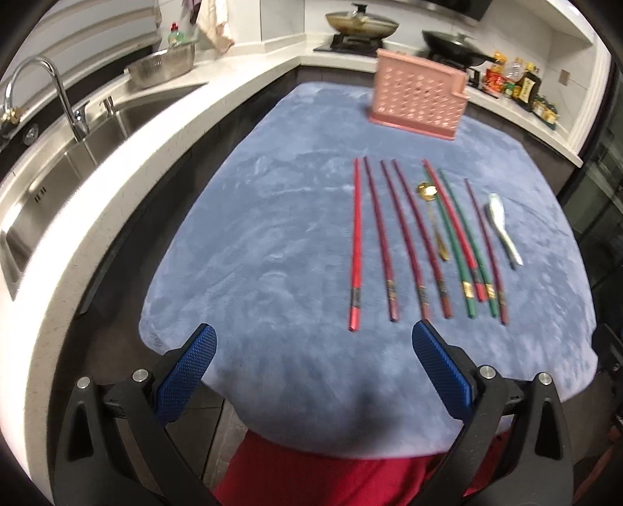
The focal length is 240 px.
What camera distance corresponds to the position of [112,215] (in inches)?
7.83

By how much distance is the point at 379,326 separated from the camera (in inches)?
7.92

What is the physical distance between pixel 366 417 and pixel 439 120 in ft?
1.583

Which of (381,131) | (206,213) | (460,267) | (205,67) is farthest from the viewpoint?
(205,67)

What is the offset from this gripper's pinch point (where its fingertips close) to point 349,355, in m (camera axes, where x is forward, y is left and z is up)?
(0.057, -0.032, -0.053)

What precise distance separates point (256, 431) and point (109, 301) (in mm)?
232

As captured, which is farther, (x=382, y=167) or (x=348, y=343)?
(x=382, y=167)

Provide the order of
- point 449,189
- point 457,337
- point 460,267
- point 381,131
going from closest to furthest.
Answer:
point 457,337, point 460,267, point 449,189, point 381,131

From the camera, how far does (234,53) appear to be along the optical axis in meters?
0.624

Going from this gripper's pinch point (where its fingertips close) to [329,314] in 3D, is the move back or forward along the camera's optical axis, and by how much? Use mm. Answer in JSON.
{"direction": "forward", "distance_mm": 77}

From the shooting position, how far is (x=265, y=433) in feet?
0.522

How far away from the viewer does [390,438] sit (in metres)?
0.150

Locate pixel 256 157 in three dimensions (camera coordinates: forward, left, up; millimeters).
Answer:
(333, 84, 144)

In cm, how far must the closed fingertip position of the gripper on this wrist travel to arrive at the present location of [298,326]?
7.9

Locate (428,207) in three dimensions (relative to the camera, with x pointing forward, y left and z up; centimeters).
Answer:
(28.1, -15.2, 5.9)

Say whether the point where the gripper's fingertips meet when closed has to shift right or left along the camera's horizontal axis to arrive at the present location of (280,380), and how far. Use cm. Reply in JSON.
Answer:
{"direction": "left", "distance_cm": 2.6}

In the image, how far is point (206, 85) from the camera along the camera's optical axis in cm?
40.7

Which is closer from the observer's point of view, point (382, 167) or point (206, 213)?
point (206, 213)

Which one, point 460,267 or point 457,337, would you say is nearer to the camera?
point 457,337

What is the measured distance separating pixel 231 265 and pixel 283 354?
0.340 feet

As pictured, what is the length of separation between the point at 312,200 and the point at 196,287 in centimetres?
16.4

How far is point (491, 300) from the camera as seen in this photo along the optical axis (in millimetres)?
207

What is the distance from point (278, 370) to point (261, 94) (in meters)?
0.575

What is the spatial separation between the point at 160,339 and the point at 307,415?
0.536 ft

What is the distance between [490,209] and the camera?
271 mm

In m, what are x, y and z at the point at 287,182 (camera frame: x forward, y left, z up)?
(0.298, 0.032, 0.090)

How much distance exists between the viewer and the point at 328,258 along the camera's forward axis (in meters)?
0.239
